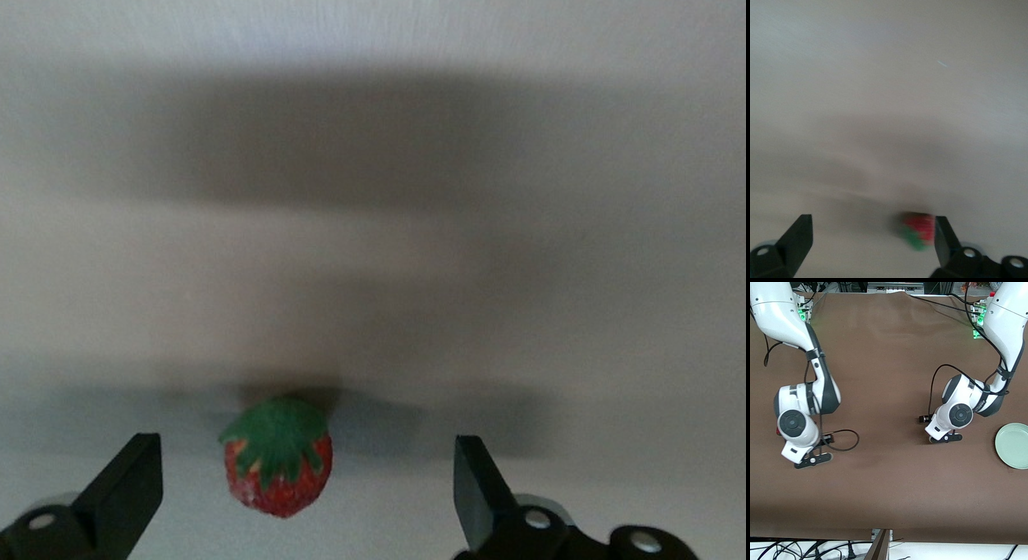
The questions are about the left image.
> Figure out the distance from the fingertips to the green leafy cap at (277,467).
~2.9 cm
